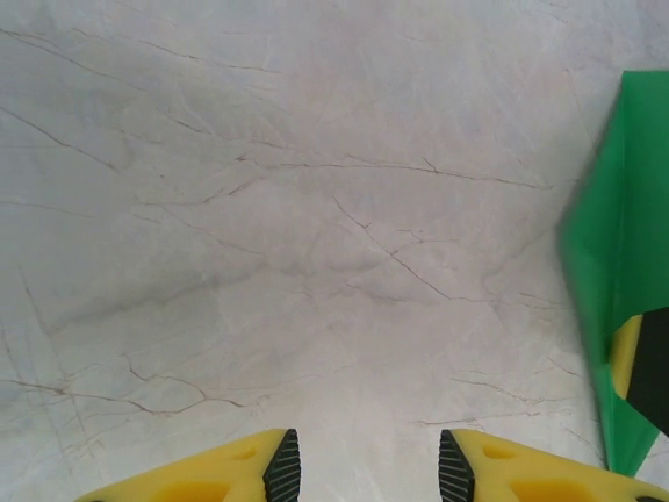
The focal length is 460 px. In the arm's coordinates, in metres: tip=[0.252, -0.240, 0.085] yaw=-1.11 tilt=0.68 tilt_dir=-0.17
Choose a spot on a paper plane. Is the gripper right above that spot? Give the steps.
Paper plane: pixel (668, 198)
Spot straight below the gripper: (280, 399)
Offset right in the picture ≈ 0.180 m
Offset up in the picture ≈ 0.082 m
Picture right, in the arm's axes = (cos(yaw), sin(yaw)) = (cos(-1.11), sin(-1.11)) = (0.445, -0.896)
Picture up, in the arm's axes = (-sin(yaw), cos(yaw)) = (0.896, 0.445)
Move = offset right × picture right + offset up × picture up = 0.180 × (0.445, -0.896) + 0.082 × (0.896, 0.445) = (0.154, -0.125) m
Target = tip + move = (0.252, -0.240) + (0.154, -0.125) = (0.406, -0.365) m
Distance to move = √(0.154² + (-0.125)²) = 0.198 m
Lined up (within 0.02 m)? 0.198 ≥ 0.02, so no
